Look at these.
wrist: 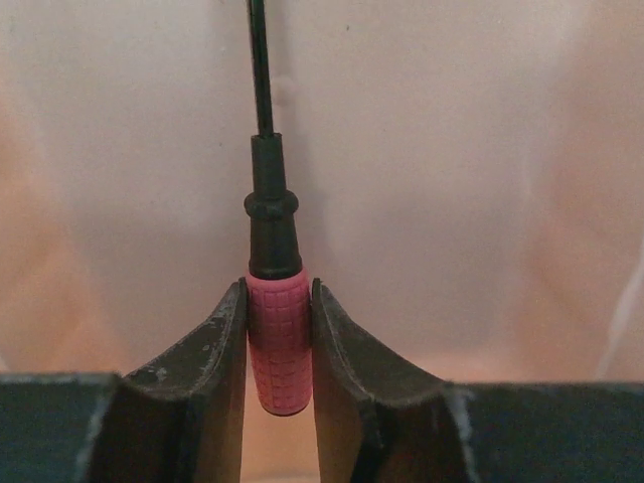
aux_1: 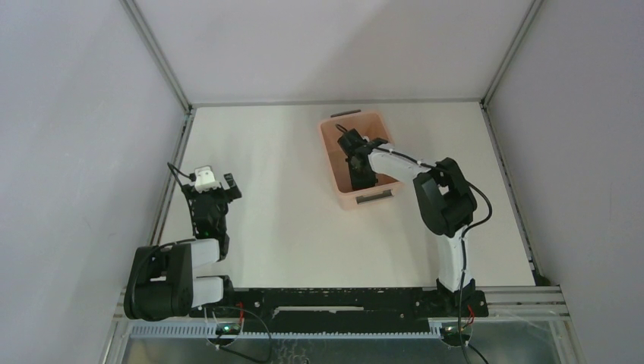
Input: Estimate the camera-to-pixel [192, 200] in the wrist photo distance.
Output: around 0.142 m
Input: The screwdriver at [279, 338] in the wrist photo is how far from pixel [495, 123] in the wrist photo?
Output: around 0.095 m
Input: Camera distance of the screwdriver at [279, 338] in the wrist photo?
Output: around 0.130 m
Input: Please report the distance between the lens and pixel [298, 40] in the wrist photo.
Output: around 0.121 m
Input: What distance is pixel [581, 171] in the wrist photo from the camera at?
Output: around 0.143 m
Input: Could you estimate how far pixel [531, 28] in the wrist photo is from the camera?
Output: around 0.127 m
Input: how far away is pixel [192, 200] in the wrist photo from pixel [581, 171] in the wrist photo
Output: around 0.125 m
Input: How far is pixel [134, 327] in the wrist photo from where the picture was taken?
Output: around 0.167 m
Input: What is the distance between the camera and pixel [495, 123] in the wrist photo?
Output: around 0.141 m
